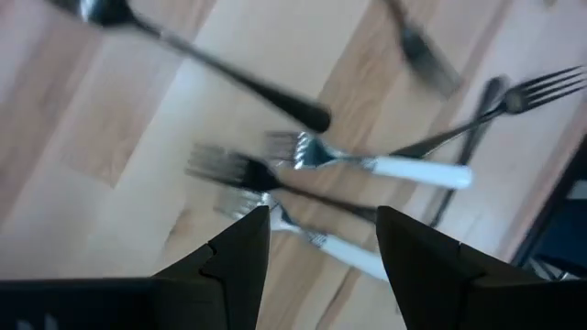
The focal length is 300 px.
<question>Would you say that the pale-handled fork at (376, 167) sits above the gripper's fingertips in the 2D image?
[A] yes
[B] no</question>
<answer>A</answer>
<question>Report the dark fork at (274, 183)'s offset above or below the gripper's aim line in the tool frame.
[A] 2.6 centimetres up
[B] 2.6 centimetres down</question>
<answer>B</answer>
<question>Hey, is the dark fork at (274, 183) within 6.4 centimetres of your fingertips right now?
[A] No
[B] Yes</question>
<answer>A</answer>
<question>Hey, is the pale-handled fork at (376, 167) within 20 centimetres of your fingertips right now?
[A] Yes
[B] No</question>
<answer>A</answer>
